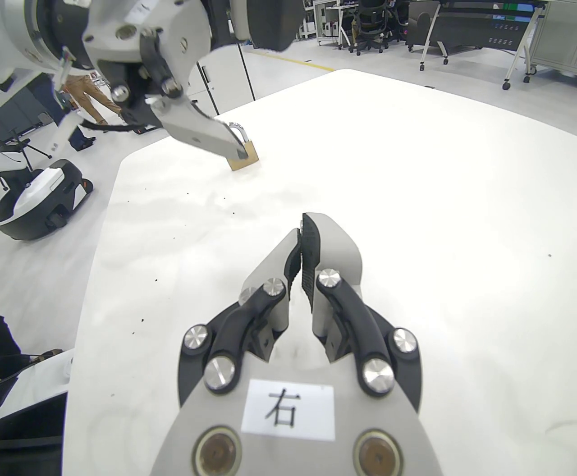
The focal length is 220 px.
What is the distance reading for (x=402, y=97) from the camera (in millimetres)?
368

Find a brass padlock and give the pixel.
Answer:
[251, 155]

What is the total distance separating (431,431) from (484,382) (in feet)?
0.134

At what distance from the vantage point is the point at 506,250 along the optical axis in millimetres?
156

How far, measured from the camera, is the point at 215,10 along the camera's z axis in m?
0.136

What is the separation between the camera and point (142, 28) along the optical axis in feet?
0.358

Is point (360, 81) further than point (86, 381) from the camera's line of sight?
Yes

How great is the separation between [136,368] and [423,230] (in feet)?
0.869

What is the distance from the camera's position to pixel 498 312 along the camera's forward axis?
131 mm

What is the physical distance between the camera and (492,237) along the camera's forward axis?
167mm

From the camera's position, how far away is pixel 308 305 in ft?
0.527

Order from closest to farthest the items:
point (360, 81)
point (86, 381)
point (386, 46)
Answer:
1. point (86, 381)
2. point (360, 81)
3. point (386, 46)

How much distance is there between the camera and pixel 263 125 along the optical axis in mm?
416

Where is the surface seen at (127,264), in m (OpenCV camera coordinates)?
(-0.196, 0.044, 0.245)

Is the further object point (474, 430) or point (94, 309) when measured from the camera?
point (94, 309)

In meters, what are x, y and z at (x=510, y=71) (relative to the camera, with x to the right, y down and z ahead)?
(1.892, -1.345, 1.662)

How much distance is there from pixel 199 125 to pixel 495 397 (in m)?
0.222

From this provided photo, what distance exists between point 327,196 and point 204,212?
157 mm
